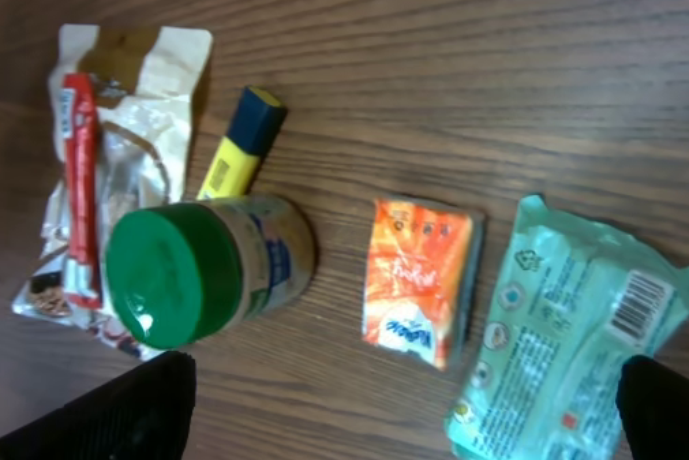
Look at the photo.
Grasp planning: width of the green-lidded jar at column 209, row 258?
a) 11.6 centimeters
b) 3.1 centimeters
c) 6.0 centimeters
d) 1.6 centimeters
c
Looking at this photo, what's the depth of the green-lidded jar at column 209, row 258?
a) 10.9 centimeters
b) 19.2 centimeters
b
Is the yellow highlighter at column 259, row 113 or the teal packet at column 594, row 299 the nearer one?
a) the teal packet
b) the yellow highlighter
a
